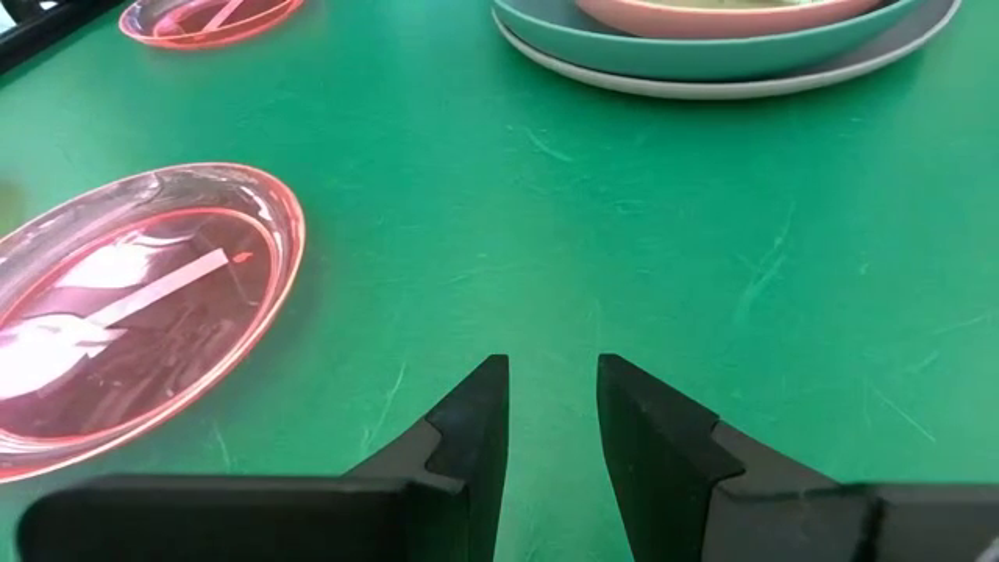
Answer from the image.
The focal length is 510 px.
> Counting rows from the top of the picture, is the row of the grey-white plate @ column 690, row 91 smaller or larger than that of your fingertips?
The row number is smaller for the grey-white plate @ column 690, row 91.
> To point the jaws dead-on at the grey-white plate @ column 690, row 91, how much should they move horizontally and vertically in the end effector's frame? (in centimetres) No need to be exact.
Shift 8cm right and 6cm up.
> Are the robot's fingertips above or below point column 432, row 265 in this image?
In the image, the robot's fingertips are below point column 432, row 265.
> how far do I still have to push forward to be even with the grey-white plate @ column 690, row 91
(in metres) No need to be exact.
0.15m along the approach axis.
